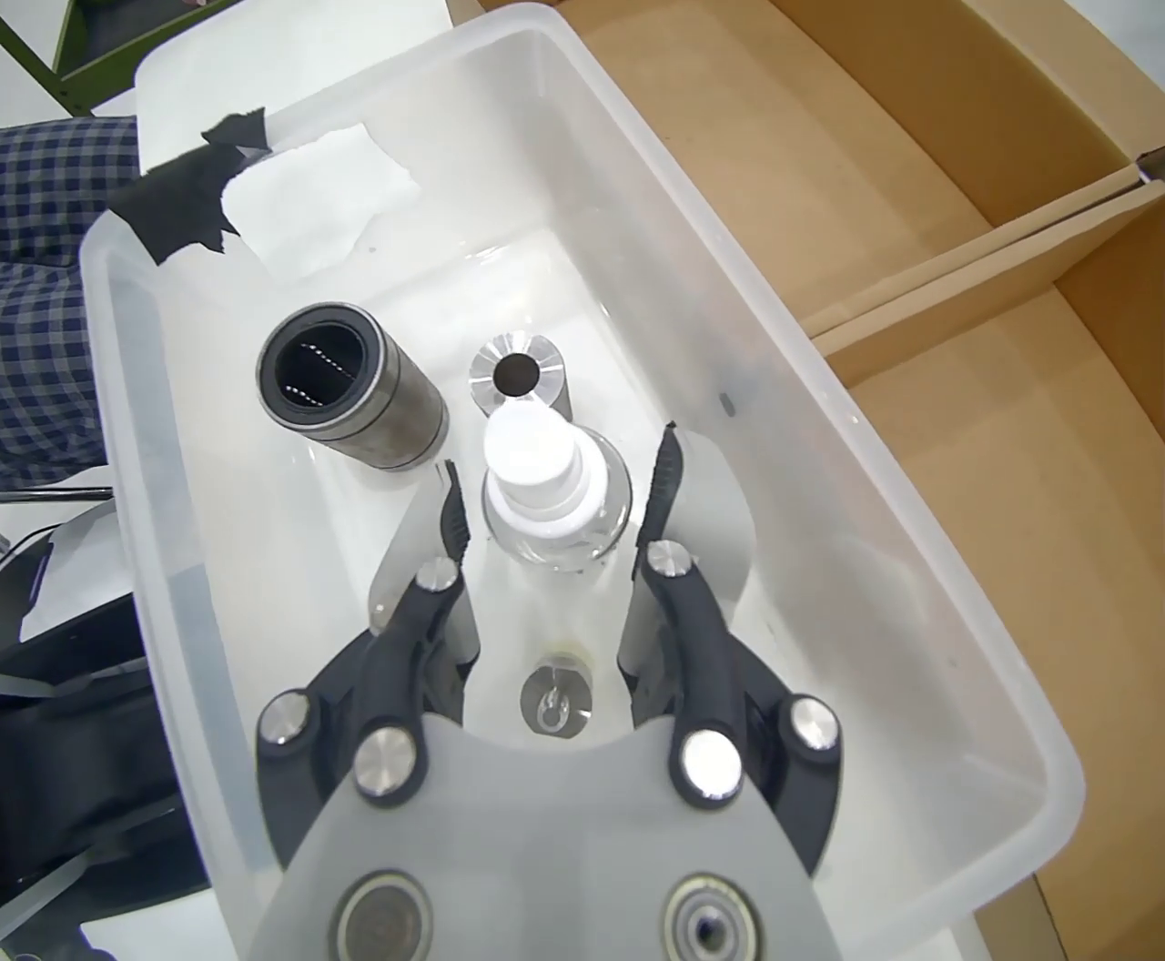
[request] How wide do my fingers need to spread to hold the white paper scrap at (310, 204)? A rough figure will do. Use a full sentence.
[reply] The real width of the white paper scrap at (310, 204) is roughly 4 cm.
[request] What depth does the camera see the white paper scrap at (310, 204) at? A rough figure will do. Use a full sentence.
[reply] The range from the camera to the white paper scrap at (310, 204) is 18 cm.
